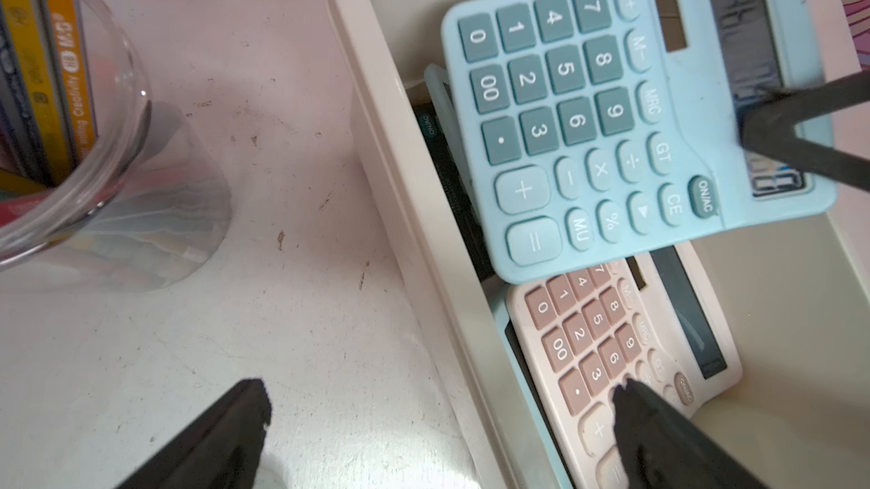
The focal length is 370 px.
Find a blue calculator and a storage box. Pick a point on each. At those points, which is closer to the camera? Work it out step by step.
Blue calculator: pixel (622, 95), depth: about 16.6 cm
Storage box: pixel (348, 9), depth: about 12.5 cm
Compare the depths: 12.5 < 16.6
Answer: storage box
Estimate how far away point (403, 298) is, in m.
0.25
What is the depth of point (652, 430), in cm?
7.9
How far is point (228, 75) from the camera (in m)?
0.24
